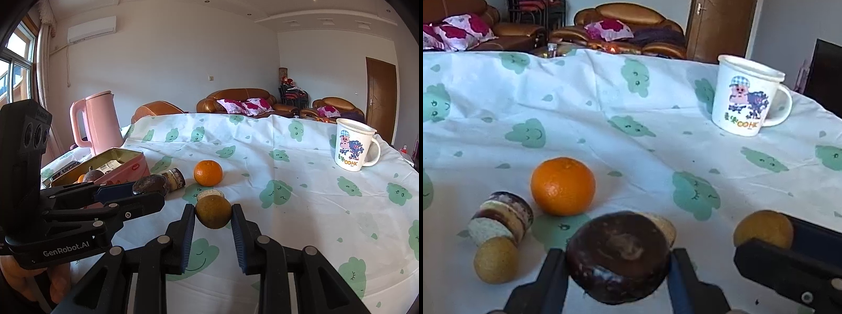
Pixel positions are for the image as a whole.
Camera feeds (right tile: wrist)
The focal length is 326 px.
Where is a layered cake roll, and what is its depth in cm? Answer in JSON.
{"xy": [502, 219], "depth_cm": 17.8}
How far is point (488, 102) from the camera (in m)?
0.382
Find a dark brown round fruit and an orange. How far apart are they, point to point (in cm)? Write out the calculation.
Dark brown round fruit: at (619, 256), depth: about 10.9 cm
Orange: at (563, 185), depth: about 22.1 cm
Offset in the image plane: about 4.3 cm
Depth offset = 22.1 - 10.9 = 11.2 cm
Straight-line distance = sqrt(offset in the image plane^2 + depth offset^2) = sqrt(4.3^2 + 11.2^2) = 12.0 cm
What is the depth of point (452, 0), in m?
2.649
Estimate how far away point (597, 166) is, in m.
0.300
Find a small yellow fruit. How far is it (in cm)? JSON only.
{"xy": [496, 267], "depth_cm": 16.3}
